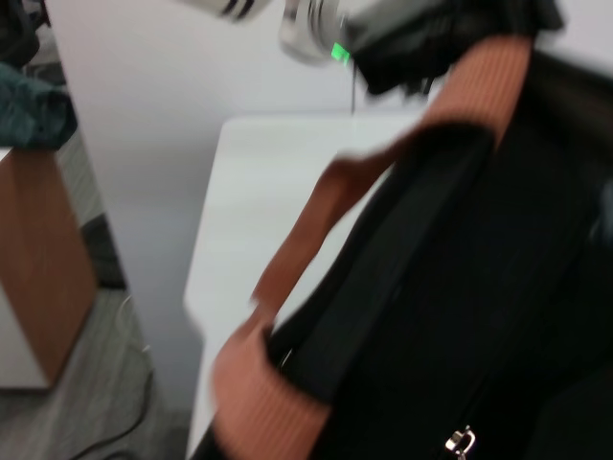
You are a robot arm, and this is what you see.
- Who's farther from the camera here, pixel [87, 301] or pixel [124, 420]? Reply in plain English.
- Pixel [87, 301] sits farther back.
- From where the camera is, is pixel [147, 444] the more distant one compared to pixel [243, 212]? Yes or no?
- Yes
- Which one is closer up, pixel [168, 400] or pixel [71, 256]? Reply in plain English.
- pixel [168, 400]
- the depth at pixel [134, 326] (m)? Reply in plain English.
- Pixel [134, 326] sits about 1.48 m away.
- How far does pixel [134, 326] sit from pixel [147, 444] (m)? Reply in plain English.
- Looks like 0.35 m.
